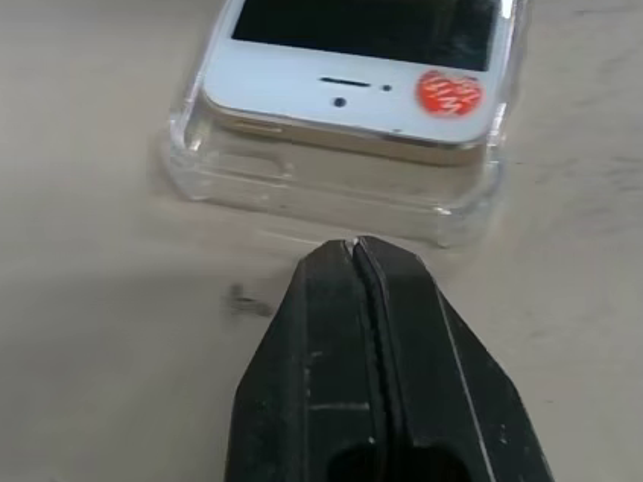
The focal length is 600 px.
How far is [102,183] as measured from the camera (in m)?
0.113

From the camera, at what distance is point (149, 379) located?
0.308ft

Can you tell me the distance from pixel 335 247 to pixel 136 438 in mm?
42

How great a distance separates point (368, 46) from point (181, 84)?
0.129 ft

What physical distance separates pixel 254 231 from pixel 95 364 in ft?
0.114

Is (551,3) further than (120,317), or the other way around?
(551,3)

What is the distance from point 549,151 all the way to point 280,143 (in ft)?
0.160

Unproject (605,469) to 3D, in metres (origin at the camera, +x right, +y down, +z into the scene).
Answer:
(0.039, 0.031, 0.083)

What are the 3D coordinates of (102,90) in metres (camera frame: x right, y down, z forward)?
(-0.046, -0.032, 0.123)

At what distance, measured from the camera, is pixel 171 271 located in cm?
10.3

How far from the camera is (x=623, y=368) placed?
0.090 metres

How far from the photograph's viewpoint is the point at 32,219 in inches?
4.34

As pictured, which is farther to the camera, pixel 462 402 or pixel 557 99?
pixel 557 99

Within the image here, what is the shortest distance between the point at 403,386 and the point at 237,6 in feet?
0.293

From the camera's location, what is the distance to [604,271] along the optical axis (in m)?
0.098

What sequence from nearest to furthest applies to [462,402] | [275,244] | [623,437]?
[462,402]
[623,437]
[275,244]

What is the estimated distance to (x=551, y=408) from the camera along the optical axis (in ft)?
0.289

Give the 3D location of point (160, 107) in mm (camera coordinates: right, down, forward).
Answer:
(-33, -27, 121)

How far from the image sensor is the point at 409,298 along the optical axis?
0.077 meters

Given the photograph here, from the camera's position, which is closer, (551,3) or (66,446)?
(66,446)

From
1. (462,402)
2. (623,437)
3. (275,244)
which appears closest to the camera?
(462,402)

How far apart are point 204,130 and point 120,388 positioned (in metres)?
0.051

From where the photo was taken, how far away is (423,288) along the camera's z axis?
81 mm
